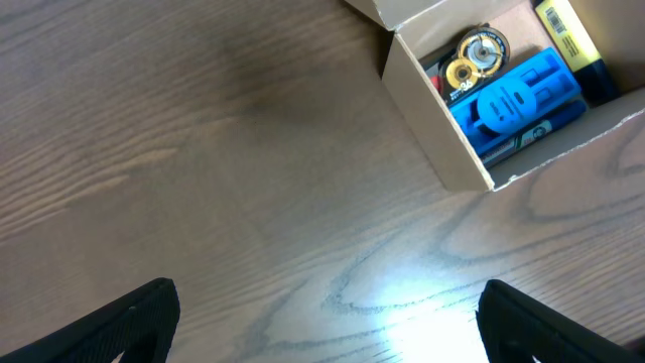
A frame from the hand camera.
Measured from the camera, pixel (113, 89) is 35 centimeters away.
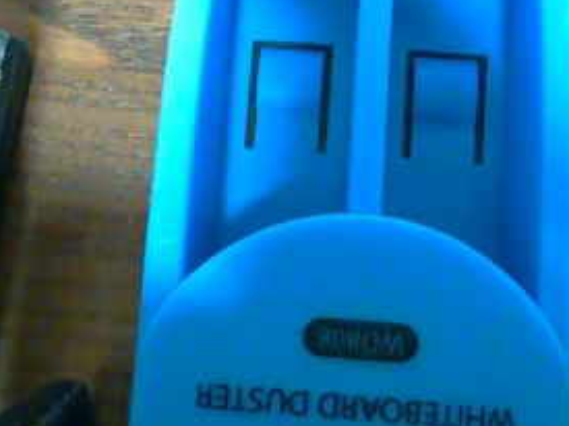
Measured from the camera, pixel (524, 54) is 9 centimeters away.
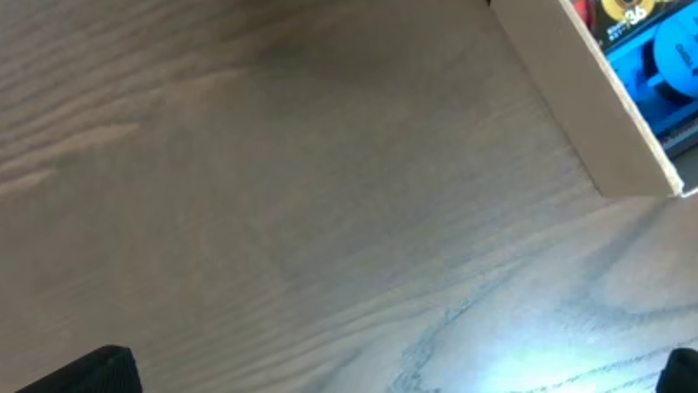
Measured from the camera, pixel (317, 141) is 34 centimeters away.
